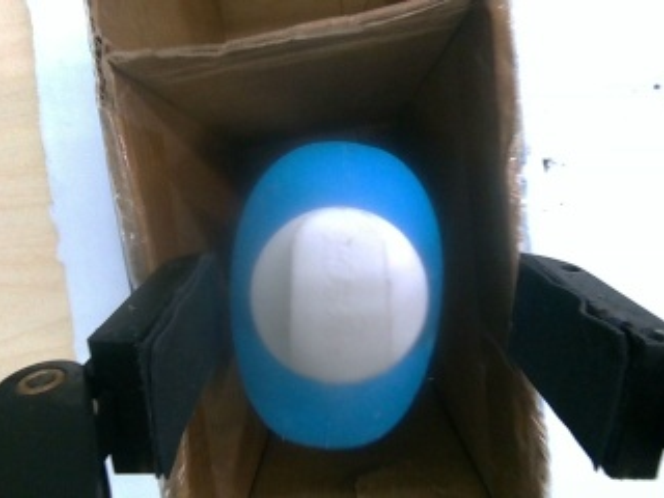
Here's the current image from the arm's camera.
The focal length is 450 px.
camera to the surface at column 600, row 233 distance pls 27.1 centimetres
Is the gap between the camera and the single blue-and-white bottle @ column 337, row 312 smaller than 5 centimetres? Write 1 for yes and 0 for no. 0
How distant is the single blue-and-white bottle @ column 337, row 312 from the surface at column 28, row 81? 31.6 centimetres
please estimate depth for the surface at column 526, row 59 26.5 centimetres
Compute the depth of the surface at column 490, row 476 in camera coordinates. 14.8 centimetres
hey which is further back, the surface at column 521, row 455 or the surface at column 565, row 123 the surface at column 565, row 123
Quick one: depth of the surface at column 349, row 243? 7.4 centimetres
I want to know how far the surface at column 28, row 81 is from the camera. 28.8 centimetres
